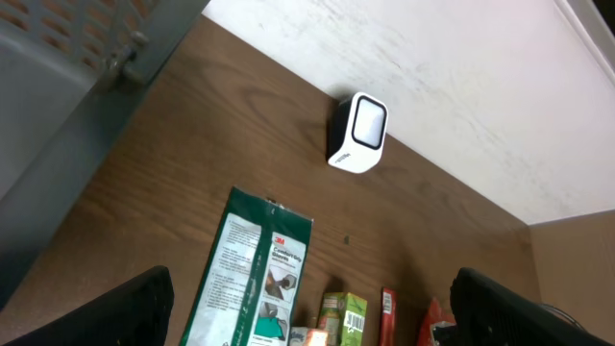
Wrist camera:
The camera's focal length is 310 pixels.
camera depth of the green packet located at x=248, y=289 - 39cm
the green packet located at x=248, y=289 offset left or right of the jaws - 8cm to the left
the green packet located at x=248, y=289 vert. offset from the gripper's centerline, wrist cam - 23cm down
